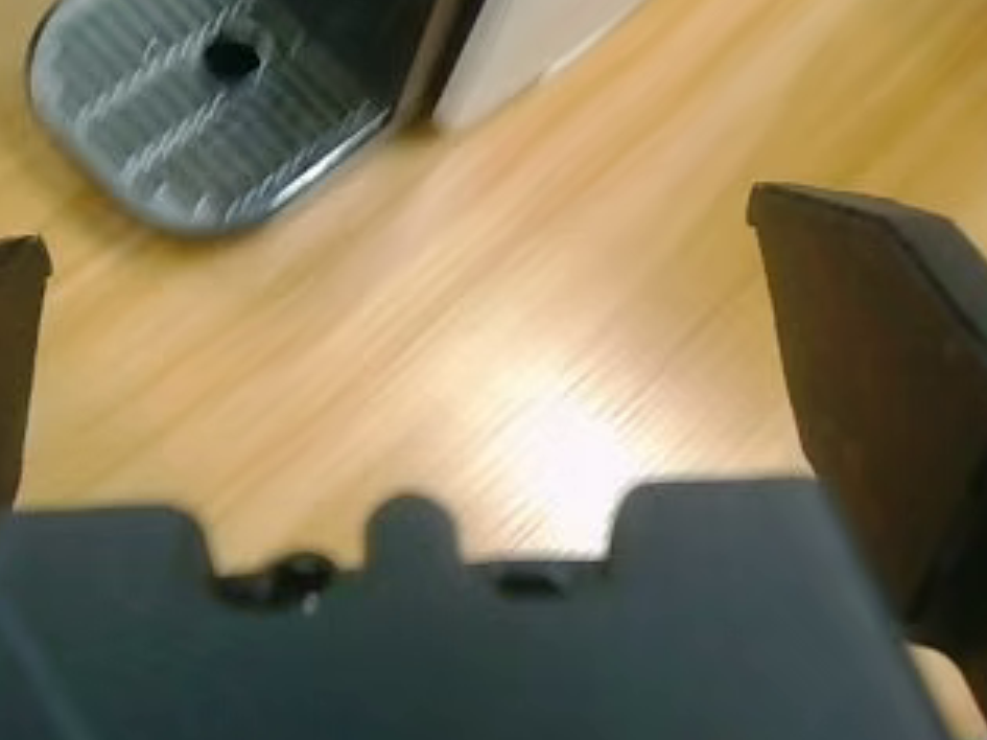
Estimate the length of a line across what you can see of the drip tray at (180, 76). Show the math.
True size: about 7.4 cm
Opposite edges: (102, 182), (286, 3)
Size in pixels = sqrt((286 - 102)^2 + (182 - 3)^2) = 257 px
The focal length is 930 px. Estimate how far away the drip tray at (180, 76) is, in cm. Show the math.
Distance = focal length * true size / size in pixels = 930 * 7.4 / 257 = 26.8 cm
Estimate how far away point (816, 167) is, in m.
0.32
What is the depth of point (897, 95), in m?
0.34
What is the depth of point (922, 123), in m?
0.33
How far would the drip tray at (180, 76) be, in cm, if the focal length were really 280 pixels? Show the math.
Distance = focal length * true size / size in pixels = 280 * 7.4 / 257 = 8.1 cm
